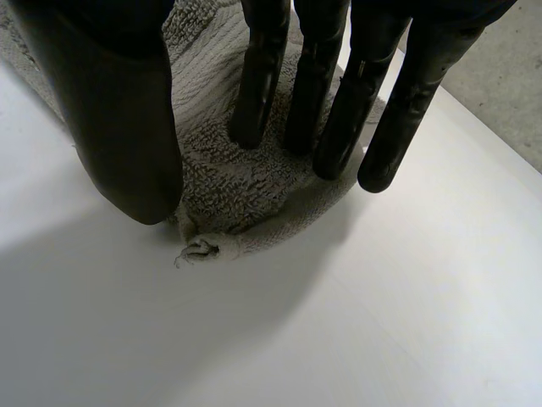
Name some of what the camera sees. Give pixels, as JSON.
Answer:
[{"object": "towel", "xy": [220, 178]}]

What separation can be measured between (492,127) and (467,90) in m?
0.074

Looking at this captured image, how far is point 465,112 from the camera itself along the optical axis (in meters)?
0.510

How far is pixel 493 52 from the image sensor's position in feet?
1.672

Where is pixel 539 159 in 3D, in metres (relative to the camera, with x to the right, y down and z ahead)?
(0.431, -0.065, 0.523)

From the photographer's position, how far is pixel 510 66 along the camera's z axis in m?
0.503

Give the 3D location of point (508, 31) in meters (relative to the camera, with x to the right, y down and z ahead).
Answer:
(0.357, -0.251, 0.491)

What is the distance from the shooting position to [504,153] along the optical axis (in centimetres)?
47.5

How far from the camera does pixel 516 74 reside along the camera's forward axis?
503mm

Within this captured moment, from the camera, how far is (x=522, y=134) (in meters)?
0.524

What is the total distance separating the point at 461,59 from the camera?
1.755 feet

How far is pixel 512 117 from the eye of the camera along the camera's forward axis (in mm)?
524
